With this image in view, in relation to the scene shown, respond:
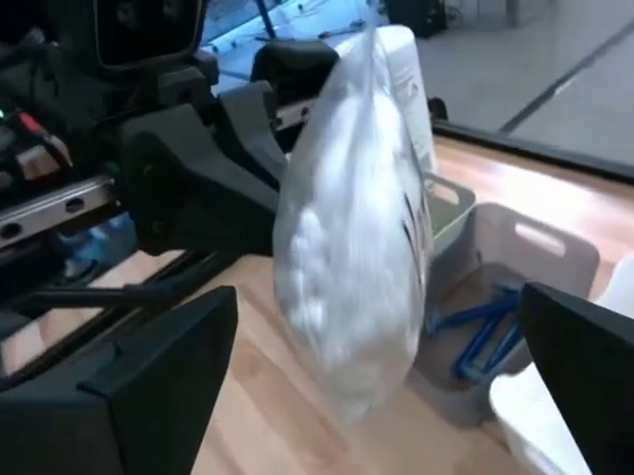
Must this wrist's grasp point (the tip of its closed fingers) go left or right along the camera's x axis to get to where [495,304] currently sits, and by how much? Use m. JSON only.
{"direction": "right", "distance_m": 0.164}

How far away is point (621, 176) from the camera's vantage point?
0.51 metres

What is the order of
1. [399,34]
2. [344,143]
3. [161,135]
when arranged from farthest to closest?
1. [399,34]
2. [161,135]
3. [344,143]

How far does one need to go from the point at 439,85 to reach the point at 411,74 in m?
2.73

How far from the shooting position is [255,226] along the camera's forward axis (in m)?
0.16

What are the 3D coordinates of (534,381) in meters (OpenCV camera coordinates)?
(0.170, 0.113, 0.323)

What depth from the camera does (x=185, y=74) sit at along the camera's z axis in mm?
184

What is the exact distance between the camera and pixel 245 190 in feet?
0.50

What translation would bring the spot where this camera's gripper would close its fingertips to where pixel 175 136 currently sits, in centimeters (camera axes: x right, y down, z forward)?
(-6.8, -5.4, 4.6)

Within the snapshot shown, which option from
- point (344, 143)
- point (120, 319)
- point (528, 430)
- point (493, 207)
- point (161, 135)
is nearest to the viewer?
point (344, 143)

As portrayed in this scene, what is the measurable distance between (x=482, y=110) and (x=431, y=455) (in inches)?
101.16

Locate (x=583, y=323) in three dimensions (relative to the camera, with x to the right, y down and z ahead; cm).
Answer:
(5.2, 1.7, 8.0)

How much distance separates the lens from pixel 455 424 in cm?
37.5

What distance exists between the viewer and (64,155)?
16.8 cm

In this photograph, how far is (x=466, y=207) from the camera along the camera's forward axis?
48.7cm

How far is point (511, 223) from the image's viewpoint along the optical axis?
0.44m

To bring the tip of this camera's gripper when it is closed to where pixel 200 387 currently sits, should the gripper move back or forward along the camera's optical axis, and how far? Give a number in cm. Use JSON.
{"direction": "back", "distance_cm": 2.1}

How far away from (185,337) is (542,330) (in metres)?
0.08

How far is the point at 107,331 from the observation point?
61.0cm

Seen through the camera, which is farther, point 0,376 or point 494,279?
point 0,376

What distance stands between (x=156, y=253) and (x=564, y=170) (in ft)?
1.86

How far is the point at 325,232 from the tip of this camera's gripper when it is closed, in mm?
25

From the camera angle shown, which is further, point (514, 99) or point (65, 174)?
point (514, 99)

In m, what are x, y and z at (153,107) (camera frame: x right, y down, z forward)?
(-0.066, -0.053, 0.179)

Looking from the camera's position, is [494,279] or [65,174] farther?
[494,279]

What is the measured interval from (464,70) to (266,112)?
3.28 meters

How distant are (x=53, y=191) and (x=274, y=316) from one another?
16.13 inches
